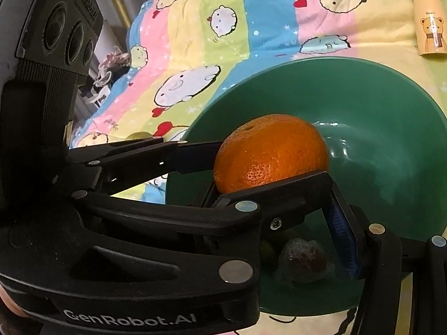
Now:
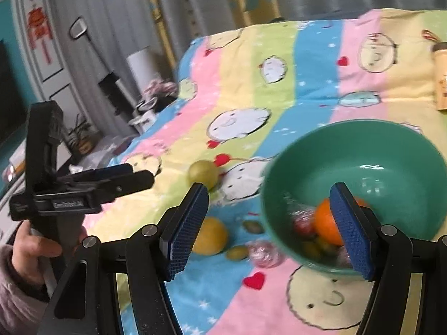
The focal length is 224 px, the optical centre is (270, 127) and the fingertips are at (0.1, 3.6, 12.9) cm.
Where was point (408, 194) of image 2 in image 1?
[388, 160]
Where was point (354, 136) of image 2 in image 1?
[312, 80]
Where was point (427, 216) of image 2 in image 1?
[417, 192]
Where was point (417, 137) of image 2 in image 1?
[399, 79]
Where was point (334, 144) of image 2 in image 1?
[287, 90]
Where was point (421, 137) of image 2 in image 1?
[405, 79]
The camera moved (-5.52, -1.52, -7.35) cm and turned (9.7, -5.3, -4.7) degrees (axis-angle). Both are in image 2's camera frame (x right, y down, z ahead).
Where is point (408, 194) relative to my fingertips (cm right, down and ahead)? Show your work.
Same point in image 1: (388, 160)
Lens distortion: too large to triangulate
Depth by eye ≈ 23.6 cm
Right of the camera ≈ 17.5 cm
Down from the camera ≈ 8.4 cm
Offset = (right, down, depth) - fingertips = (17.5, 8.4, 23.6) - (0.1, 3.6, 12.9) = (17.4, 4.8, 10.7) cm
Would closing now pinch that exact spot? no
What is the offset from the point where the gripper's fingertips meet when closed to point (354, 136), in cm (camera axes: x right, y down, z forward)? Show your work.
Same point in image 1: (312, 80)
Lens distortion: too large to triangulate
Depth by eye ≈ 29.3 cm
Right of the camera ≈ 11.6 cm
Down from the camera ≈ 1.2 cm
Offset = (right, down, depth) - fingertips = (11.6, 1.2, 29.3) - (0.1, 3.6, 12.9) = (11.5, -2.4, 16.4) cm
Would closing now pinch that exact spot? no
